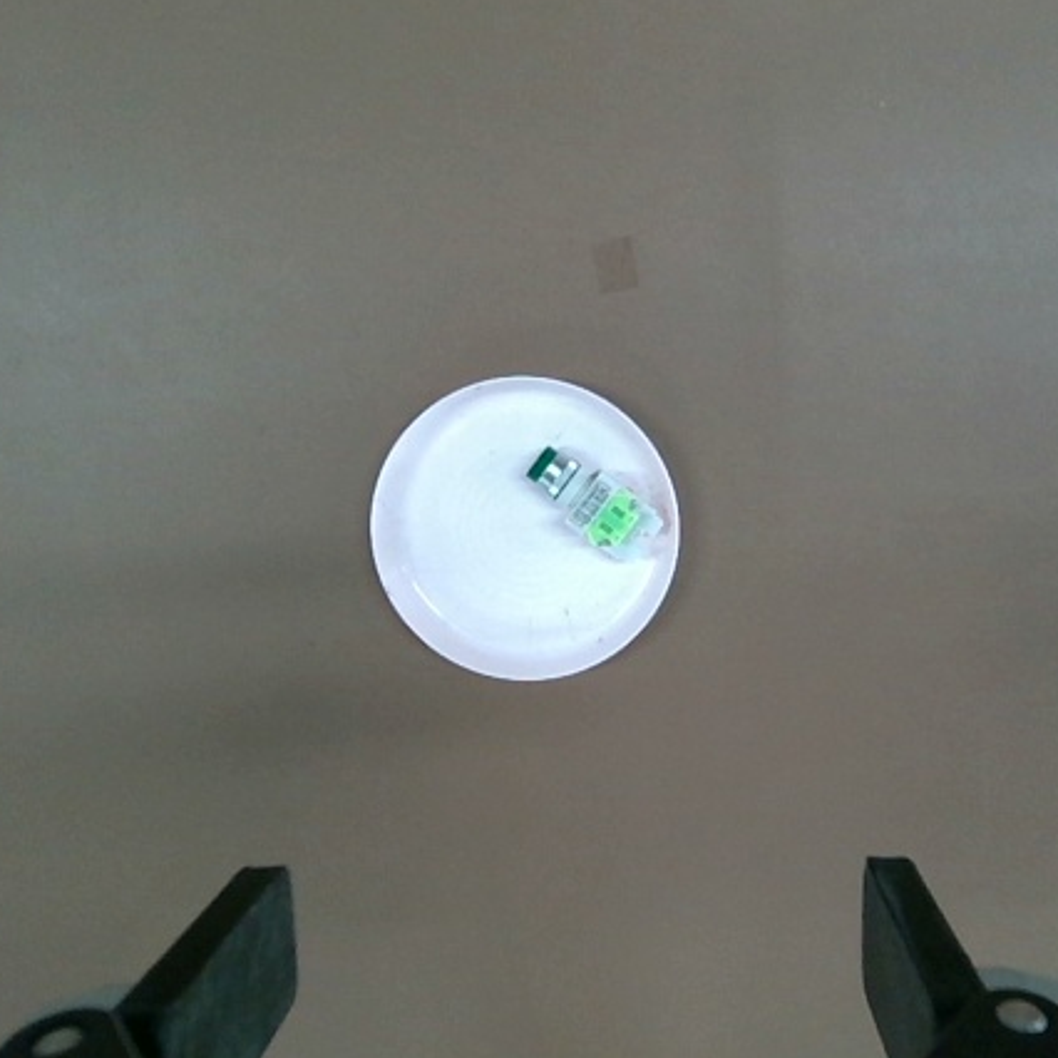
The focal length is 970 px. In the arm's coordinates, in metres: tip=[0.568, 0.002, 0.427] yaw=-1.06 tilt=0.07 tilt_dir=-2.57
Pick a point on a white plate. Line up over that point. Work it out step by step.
White plate: at (490, 594)
Spot straight below the gripper: (626, 516)
Error right in the picture ≈ -0.084 m
Error up in the picture ≈ -0.050 m
Picture right, in the arm's axes = (cos(yaw), sin(yaw)) = (cos(-1.06), sin(-1.06)) = (0.489, -0.872)
Picture up, in the arm's axes = (-sin(yaw), cos(yaw)) = (0.872, 0.489)
Move = error right · picture right + error up · picture up = -0.084 · (0.489, -0.872) + (-0.050) · (0.872, 0.489) = (-0.085, 0.049) m
Target = tip + move = (0.568, 0.002) + (-0.085, 0.049) = (0.483, 0.051) m
Length of the move = √((-0.085)² + 0.049²) = 0.098 m
Lined up to begin with (within 0.02 m)? 0.098 ≥ 0.02, so no
